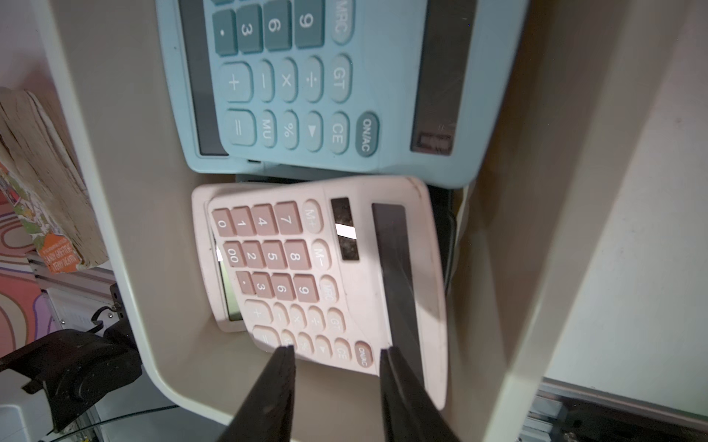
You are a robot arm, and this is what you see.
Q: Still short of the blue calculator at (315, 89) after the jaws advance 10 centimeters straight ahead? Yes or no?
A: No
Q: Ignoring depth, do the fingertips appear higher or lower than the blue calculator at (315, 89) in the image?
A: Lower
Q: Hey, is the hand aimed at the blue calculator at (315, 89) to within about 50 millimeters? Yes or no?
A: No
